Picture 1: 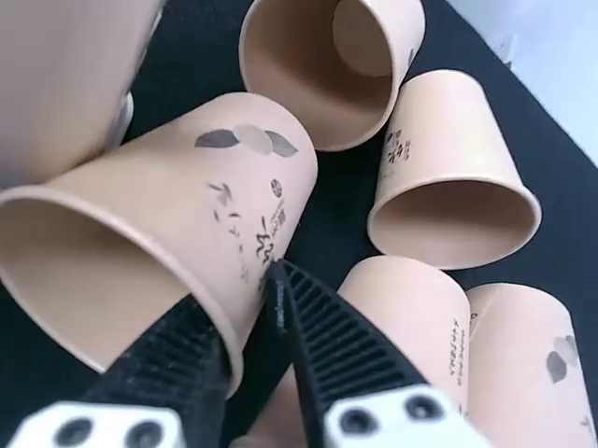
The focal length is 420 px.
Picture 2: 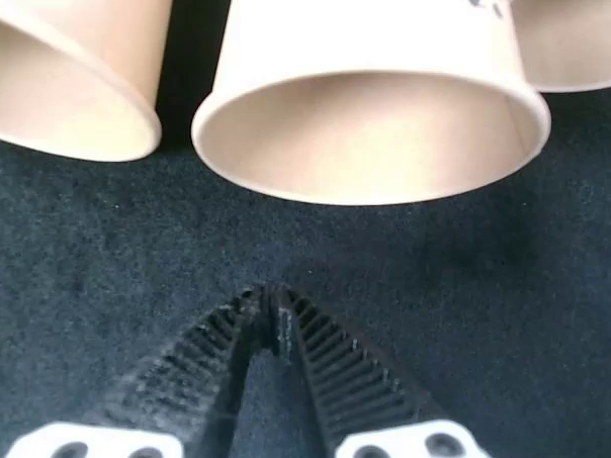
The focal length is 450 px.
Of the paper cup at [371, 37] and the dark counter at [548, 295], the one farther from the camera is the dark counter.
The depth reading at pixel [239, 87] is 0.09 m.
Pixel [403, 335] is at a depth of 0.16 m.
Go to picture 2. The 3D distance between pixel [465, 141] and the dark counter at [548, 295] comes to 0.07 m.
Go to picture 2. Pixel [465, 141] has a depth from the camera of 0.14 m.
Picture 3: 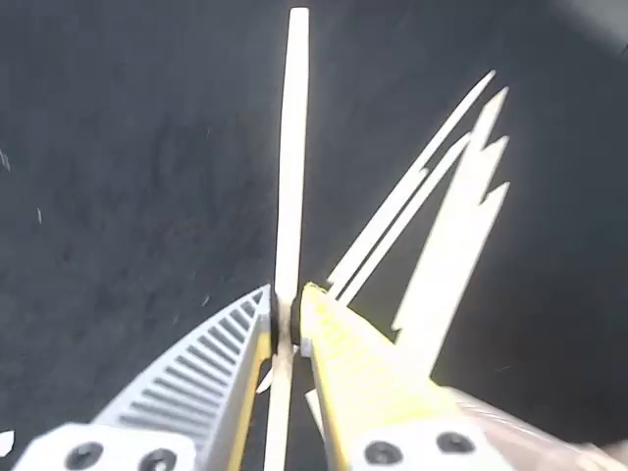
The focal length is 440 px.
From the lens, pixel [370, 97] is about 0.34 m away.
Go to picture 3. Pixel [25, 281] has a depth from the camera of 0.31 m.
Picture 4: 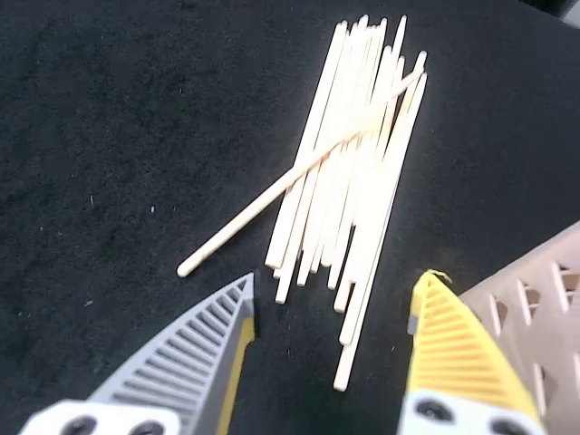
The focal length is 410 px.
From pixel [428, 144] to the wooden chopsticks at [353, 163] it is 0.06 m.
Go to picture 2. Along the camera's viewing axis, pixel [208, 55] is 0.17 m out.
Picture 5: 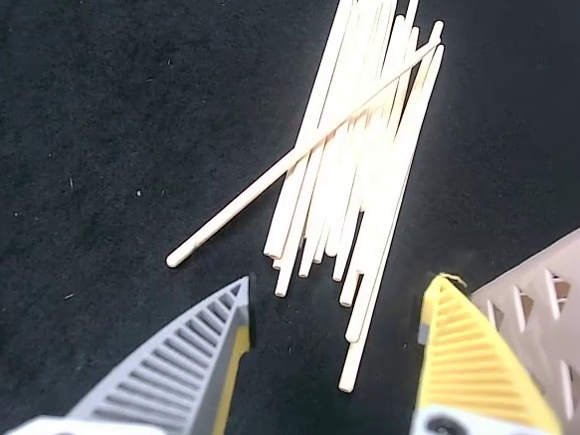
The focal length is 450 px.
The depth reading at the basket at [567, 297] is 0.13 m.
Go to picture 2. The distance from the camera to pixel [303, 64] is 0.08 m.
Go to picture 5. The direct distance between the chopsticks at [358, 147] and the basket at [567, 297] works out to 0.13 m.
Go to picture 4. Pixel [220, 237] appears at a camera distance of 0.20 m.
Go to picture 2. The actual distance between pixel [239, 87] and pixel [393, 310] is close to 0.10 m.
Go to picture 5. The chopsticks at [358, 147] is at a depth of 0.23 m.
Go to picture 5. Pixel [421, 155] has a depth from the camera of 0.25 m.
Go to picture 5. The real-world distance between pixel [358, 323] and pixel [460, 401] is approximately 0.10 m.
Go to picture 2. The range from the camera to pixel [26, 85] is 0.15 m.
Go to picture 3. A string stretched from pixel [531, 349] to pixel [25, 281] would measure 0.36 m.
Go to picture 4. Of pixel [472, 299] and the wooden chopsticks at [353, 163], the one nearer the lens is pixel [472, 299].
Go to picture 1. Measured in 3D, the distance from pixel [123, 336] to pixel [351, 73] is 0.21 m.
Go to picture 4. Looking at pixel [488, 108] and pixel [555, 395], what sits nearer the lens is pixel [555, 395].
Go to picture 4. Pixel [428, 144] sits 0.27 m from the camera.
